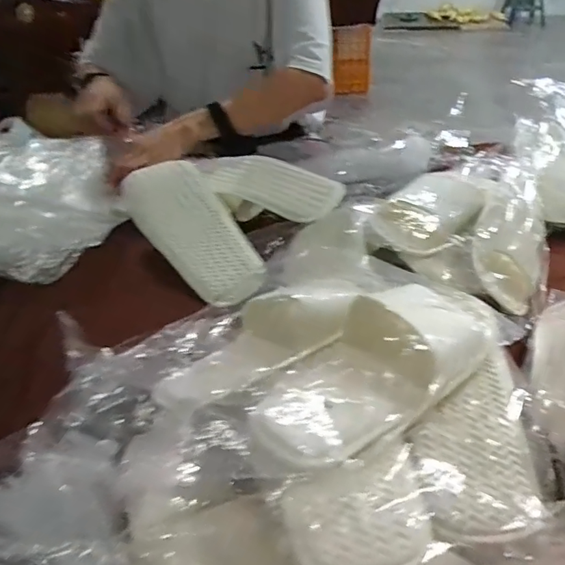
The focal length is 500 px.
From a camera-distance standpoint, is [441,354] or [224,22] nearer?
[441,354]

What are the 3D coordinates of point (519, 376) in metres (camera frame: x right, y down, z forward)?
(0.205, 0.082, 0.419)

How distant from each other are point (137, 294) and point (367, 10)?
7.194ft

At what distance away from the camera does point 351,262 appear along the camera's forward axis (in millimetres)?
567

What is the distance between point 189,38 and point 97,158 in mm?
349

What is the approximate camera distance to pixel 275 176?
76.6cm

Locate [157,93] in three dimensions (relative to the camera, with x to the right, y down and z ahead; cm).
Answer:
(-26.3, -40.2, 107.9)

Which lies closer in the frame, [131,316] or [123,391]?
[123,391]

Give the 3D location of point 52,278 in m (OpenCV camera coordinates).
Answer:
(-0.295, -0.005, 0.668)

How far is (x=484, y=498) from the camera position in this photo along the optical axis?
0.325 meters

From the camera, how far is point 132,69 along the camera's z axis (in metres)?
1.044

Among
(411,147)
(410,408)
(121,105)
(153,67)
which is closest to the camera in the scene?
(410,408)

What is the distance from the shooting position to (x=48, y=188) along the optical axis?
79.4 cm

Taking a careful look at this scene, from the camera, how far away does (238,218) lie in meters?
0.721

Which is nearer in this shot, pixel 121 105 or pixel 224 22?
pixel 121 105

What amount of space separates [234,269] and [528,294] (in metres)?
0.351

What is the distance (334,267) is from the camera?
0.557 metres

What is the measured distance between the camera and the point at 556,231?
0.655 m

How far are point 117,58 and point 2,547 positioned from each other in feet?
2.989

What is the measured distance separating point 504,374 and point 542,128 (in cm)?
49.7

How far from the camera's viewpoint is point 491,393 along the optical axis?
0.399 metres

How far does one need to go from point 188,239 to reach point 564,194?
1.637 ft

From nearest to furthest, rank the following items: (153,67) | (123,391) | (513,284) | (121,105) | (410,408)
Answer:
(410,408)
(123,391)
(513,284)
(121,105)
(153,67)
